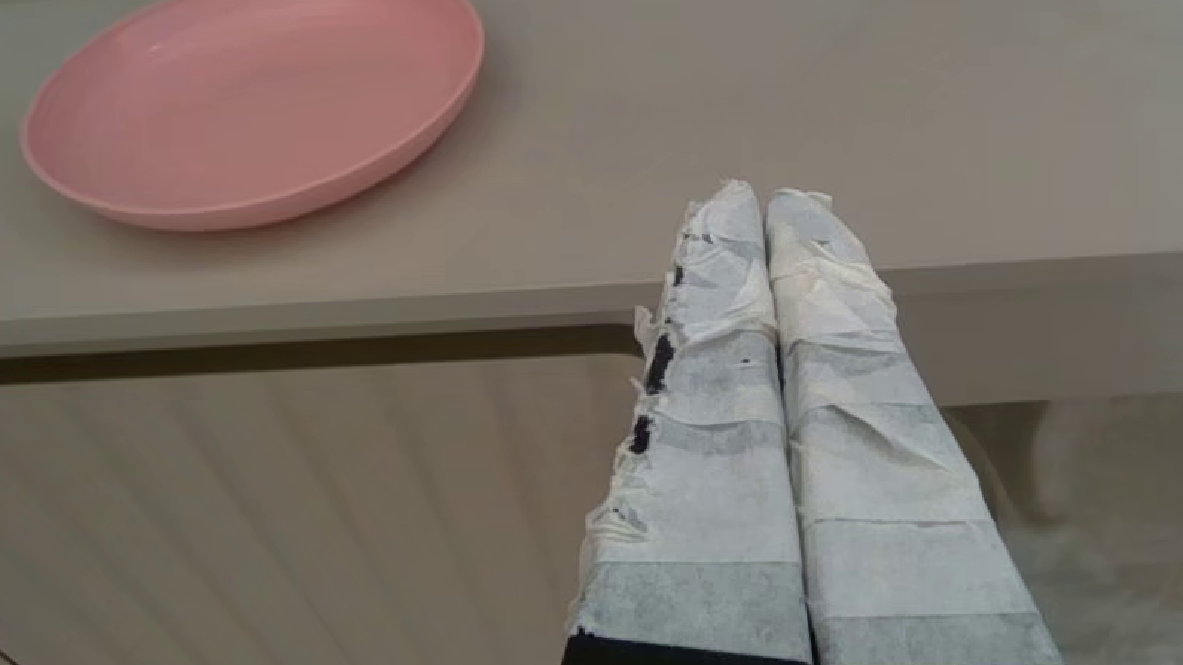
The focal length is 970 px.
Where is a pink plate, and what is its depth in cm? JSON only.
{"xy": [255, 92], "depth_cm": 45.9}
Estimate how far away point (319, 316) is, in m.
0.37
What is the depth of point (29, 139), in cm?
39.1
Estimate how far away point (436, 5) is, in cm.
46.0
